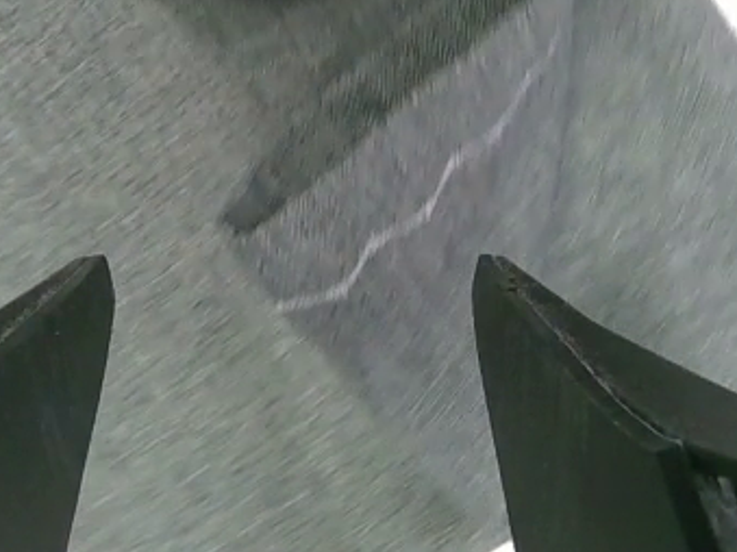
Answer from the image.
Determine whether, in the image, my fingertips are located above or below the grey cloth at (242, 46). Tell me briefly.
In the image, the fingertips are below the grey cloth at (242, 46).

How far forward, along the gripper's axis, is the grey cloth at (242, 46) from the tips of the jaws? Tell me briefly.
The axial distance from the jaws to the grey cloth at (242, 46) is 8.2 cm.

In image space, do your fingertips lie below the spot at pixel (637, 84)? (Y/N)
Y.

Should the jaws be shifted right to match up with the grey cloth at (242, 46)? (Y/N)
N

